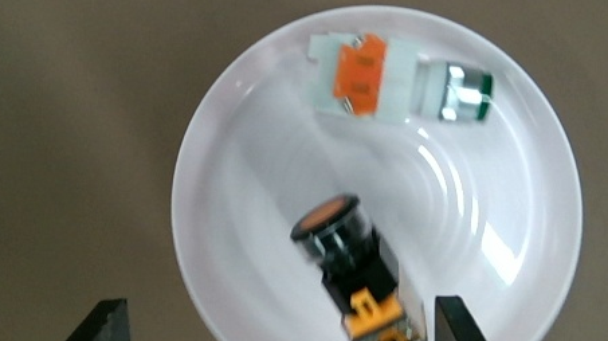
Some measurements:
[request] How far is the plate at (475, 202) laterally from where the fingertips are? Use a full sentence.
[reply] Relative to the jaws, the side-to-side position of the plate at (475, 202) is 8.7 cm right.
